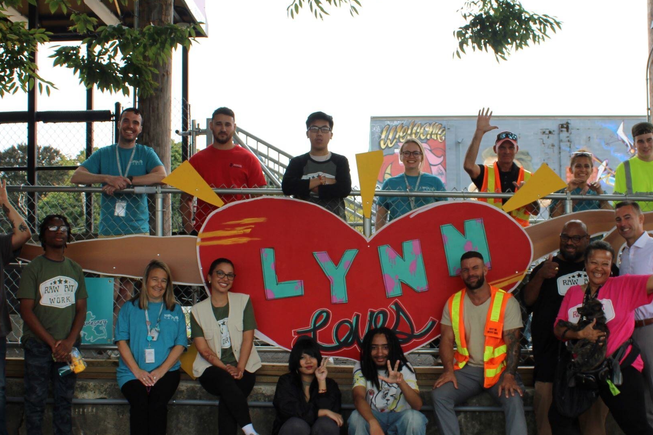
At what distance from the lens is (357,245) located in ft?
20.6

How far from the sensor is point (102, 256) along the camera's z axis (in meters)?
6.33

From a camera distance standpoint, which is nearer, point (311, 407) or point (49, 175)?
point (311, 407)

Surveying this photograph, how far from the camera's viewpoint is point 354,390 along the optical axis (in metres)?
5.76

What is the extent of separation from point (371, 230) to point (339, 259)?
336mm

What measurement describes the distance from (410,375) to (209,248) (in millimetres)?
1813

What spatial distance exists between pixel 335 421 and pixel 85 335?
2157 mm

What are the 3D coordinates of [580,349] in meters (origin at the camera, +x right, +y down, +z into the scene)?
(1.67, 0.87, 5.26)

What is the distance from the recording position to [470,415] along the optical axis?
5.92 metres

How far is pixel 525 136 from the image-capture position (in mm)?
19536

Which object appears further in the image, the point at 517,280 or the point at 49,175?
the point at 49,175

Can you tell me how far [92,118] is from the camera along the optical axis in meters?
10.8

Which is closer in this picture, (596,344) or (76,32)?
(596,344)

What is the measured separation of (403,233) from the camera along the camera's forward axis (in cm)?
626

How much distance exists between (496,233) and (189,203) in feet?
7.88

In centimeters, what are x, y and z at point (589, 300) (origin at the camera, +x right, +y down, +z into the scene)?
(177, 56, 537)

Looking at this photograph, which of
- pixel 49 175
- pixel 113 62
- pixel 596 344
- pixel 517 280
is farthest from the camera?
pixel 49 175

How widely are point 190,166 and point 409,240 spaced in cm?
177

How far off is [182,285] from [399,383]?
6.23 feet

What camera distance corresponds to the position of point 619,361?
5269 mm

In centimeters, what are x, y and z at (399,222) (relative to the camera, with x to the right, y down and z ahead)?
(57, 4, 628)

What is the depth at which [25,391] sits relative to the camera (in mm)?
5882

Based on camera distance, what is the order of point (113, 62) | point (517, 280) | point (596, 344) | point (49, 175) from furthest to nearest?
1. point (49, 175)
2. point (113, 62)
3. point (517, 280)
4. point (596, 344)
